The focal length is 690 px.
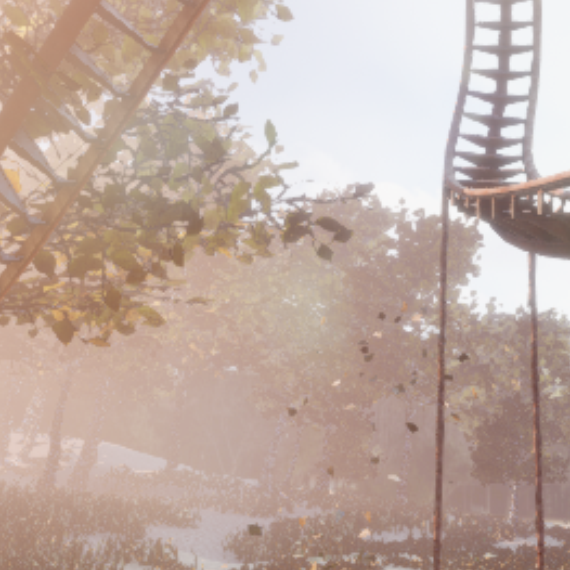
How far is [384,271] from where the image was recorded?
67455 millimetres

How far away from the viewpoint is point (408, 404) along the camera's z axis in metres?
68.5

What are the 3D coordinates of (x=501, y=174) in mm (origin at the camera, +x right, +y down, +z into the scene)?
(5779, -2923, 17696)

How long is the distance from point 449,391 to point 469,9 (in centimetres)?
5668

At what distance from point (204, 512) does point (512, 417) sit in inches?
1124

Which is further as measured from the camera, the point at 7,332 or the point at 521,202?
the point at 7,332

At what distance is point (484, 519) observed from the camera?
206 feet

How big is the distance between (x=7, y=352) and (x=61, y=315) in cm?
3827

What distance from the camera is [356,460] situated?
71414 mm

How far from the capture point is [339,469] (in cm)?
7358

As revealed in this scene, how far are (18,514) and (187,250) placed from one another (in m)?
29.7

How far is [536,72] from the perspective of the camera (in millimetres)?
18725

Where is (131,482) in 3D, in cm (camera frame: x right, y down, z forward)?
(-1475, 1905, 8439)

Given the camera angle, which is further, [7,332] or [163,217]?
[7,332]

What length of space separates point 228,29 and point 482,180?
750 centimetres

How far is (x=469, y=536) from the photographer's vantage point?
48628 millimetres

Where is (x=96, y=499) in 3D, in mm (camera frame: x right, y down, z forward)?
(-12067, 13692, 56528)

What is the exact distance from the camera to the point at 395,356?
63124 millimetres

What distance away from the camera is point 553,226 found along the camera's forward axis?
10321mm

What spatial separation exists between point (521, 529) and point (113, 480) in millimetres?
46407
